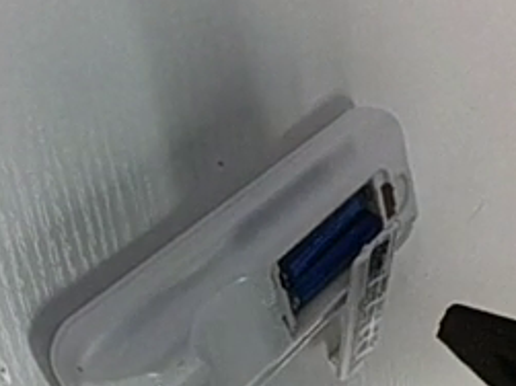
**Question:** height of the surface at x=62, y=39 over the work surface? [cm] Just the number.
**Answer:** 0.0

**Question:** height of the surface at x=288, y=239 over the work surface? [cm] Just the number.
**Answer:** 2.0

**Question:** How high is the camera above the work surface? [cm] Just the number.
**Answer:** 13.7

